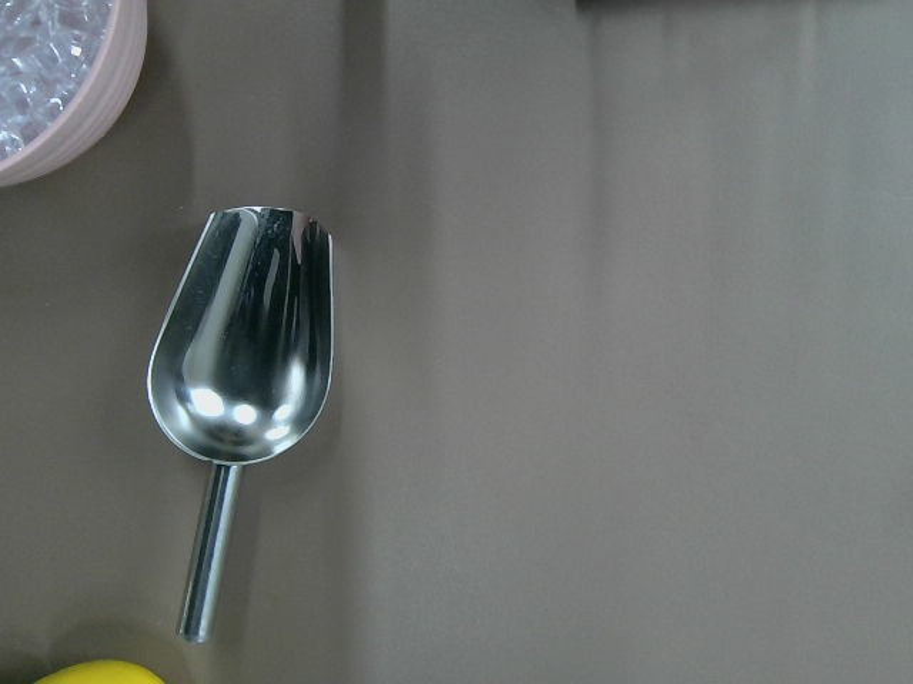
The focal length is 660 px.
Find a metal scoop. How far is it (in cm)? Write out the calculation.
Pixel: (243, 355)
Edges: (147, 386), (290, 446)
Size in pixels = sqrt((290 - 147)^2 + (446 - 386)^2) = 155 px
True size ≈ 8.3 cm
Distance = focal length * true size / size in pixels = 660 * 8.3 / 155 = 35.3 cm
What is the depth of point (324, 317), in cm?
38.3
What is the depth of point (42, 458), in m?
0.40
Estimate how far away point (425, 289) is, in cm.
39.5
